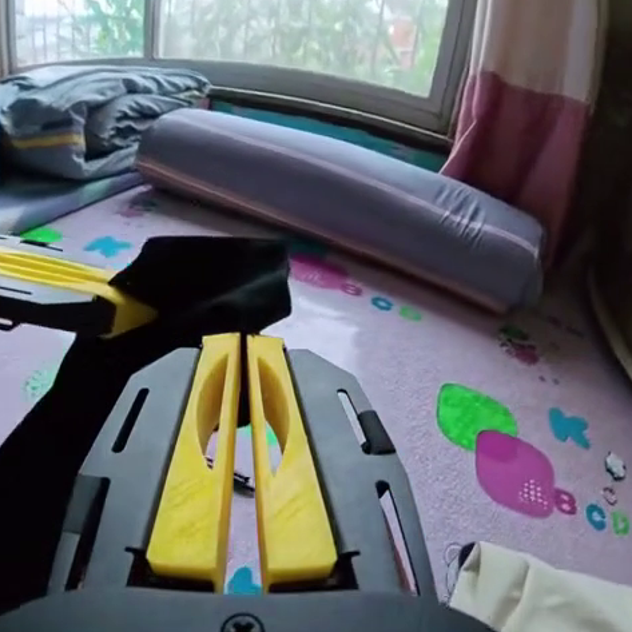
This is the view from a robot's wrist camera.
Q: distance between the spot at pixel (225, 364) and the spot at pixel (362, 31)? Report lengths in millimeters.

~1440 mm.

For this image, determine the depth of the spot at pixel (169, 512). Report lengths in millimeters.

~60 mm.

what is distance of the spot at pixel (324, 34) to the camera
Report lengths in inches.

~45.1 in.

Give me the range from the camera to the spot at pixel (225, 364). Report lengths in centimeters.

~10.3 cm.

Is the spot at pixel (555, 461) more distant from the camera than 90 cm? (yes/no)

No.

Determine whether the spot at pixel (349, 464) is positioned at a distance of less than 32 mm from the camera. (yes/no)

No.

